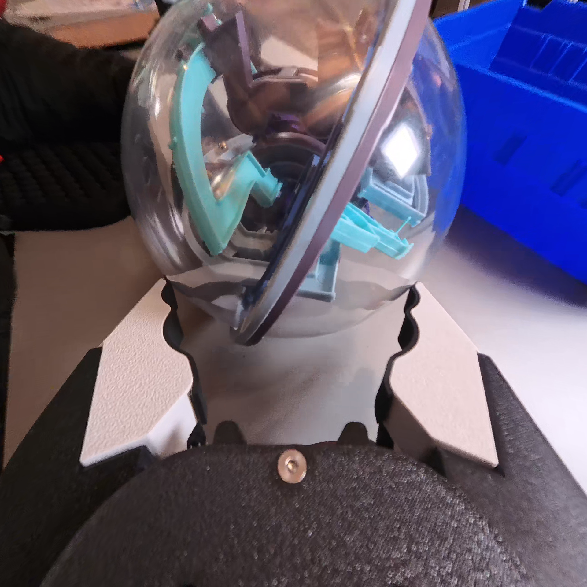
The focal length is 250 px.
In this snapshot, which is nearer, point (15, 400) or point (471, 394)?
point (471, 394)

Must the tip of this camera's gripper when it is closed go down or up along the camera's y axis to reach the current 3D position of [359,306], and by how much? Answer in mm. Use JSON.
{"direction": "down", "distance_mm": 20}

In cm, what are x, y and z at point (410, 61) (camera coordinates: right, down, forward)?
(2.9, -5.8, 6.2)

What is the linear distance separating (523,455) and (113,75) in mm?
434

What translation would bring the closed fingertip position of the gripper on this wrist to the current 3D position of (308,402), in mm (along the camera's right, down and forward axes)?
(11, 89, 16)

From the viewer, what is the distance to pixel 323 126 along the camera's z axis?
0.075 m

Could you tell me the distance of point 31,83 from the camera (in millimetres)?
264

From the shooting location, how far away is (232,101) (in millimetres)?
83

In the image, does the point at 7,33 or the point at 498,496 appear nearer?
the point at 498,496

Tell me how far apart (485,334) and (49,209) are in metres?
0.407

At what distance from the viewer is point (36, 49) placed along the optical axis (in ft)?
0.845

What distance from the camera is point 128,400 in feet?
0.215

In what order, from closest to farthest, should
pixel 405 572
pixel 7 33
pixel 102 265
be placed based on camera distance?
pixel 405 572 < pixel 102 265 < pixel 7 33

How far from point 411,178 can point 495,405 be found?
0.073 meters

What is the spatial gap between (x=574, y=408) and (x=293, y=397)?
0.185 metres

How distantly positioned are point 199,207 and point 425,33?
0.292ft

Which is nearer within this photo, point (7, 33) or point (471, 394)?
point (471, 394)

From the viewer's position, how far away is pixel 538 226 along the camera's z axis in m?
0.210

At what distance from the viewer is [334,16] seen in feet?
0.241

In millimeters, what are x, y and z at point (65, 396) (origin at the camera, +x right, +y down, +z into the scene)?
(-61, 28, 66)

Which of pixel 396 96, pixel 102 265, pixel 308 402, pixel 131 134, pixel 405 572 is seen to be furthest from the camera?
pixel 102 265

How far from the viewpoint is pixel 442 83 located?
83mm

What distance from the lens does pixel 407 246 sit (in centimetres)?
9.4

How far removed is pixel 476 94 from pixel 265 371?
0.884 ft

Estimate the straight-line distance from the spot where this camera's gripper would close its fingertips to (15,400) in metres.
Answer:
0.217

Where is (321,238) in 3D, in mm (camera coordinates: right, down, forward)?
(8, -16, 71)

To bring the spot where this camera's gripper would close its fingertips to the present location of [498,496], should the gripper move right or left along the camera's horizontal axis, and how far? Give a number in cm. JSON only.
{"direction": "right", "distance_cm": 4.1}
